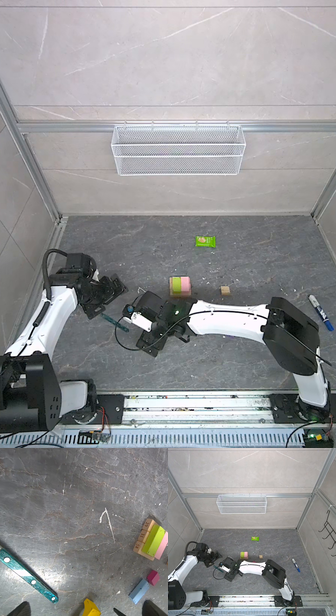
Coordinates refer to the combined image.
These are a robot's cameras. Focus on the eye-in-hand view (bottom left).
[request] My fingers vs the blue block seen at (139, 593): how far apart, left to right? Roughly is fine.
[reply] Close to 14 centimeters right.
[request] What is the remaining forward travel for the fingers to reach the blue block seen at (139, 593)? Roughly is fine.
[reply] About 16 centimeters, forward only.
